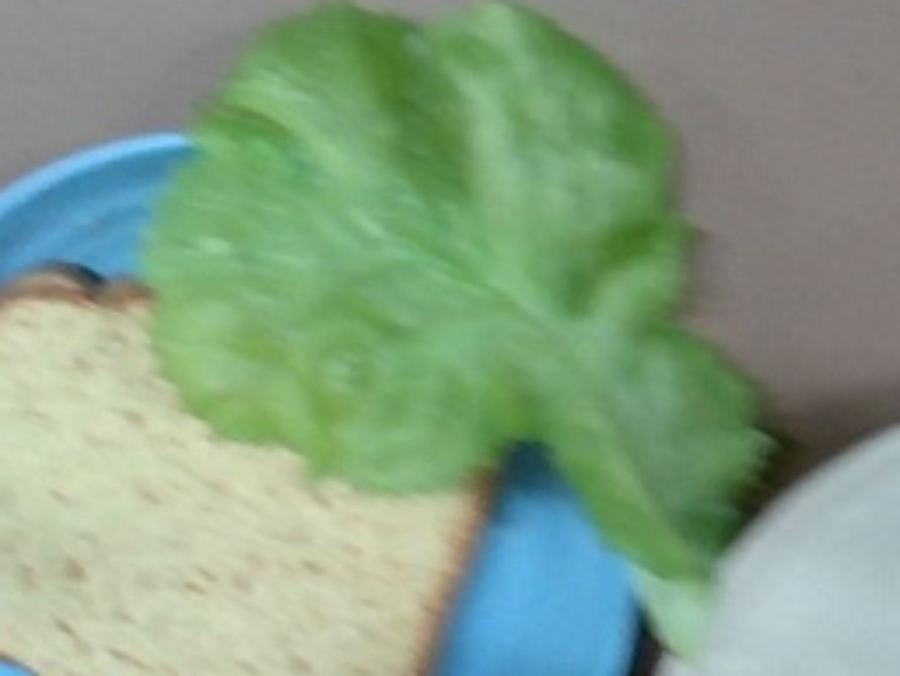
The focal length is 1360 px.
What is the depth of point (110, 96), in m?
0.343
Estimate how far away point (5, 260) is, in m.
0.337
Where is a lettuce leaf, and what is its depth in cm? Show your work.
Pixel: (414, 250)
Edge pixels: (409, 490), (555, 25)
Apparent span = sqrt((555 - 409)^2 + (490 - 25)^2) = 487 px
True span ≈ 10.8 cm
Depth = focal length * true span / apparent span = 1360 * 10.8 / 487 = 30.2 cm
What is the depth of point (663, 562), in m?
0.299
